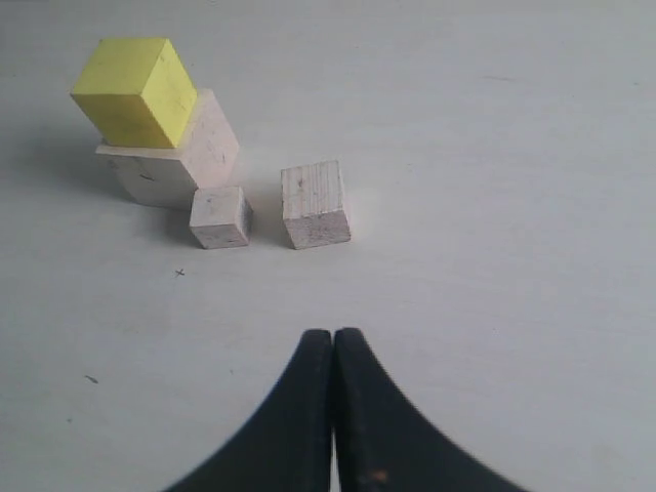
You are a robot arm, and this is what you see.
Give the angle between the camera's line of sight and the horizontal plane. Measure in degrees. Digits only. 59
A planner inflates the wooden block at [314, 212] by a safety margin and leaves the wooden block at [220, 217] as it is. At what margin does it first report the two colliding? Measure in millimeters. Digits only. 37
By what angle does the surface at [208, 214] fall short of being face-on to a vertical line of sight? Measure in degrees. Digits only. 0
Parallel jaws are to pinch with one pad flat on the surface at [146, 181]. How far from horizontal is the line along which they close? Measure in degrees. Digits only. 0
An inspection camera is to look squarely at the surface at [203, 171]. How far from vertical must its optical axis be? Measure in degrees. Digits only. 89
